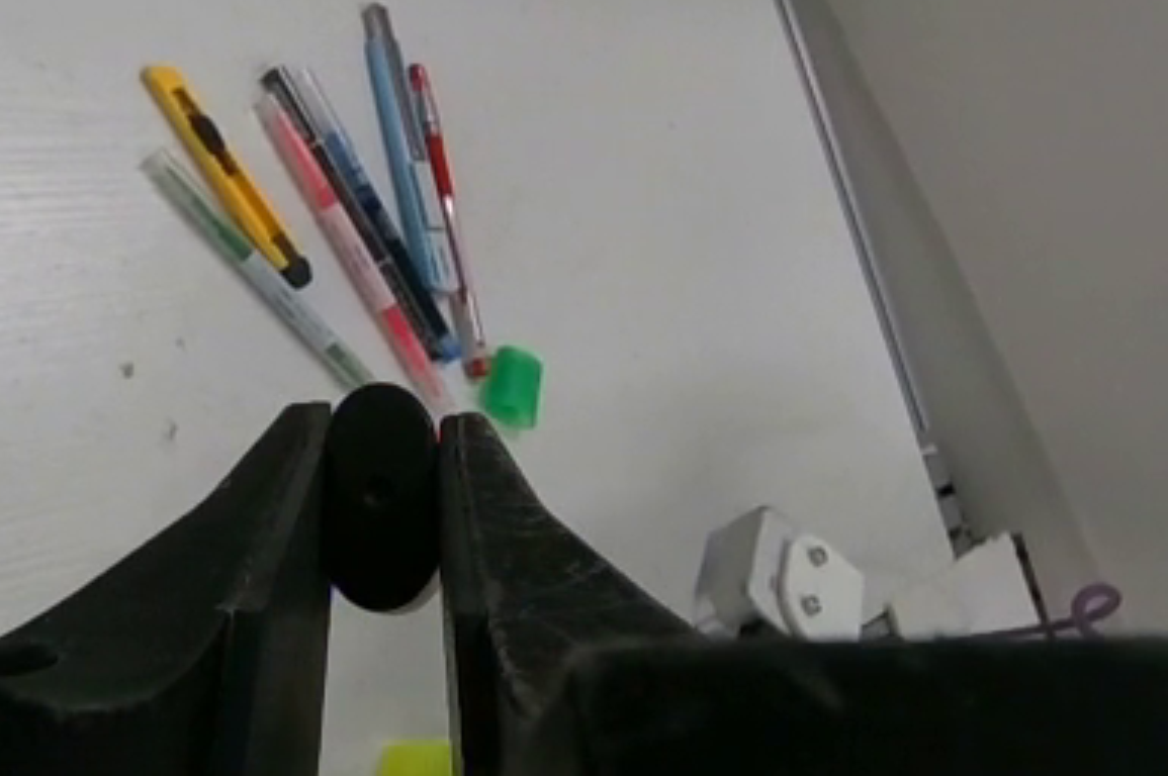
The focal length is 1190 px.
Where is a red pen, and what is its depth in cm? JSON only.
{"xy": [468, 322], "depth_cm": 53.1}
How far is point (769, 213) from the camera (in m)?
0.758
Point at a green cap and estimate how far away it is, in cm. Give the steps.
Position in the image: (508, 392)
Opposite edges: (503, 422), (526, 353)
Size in the image = √((526 - 503)² + (422 - 353)²) = 73 px
Actual size ≈ 3.3 cm
Depth = focal length × actual size / size in the image = 1190 × 3.3 / 73 = 53.8 cm
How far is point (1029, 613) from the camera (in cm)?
82.8
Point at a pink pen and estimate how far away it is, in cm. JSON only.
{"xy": [292, 150], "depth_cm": 49.1}
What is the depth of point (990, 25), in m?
0.837
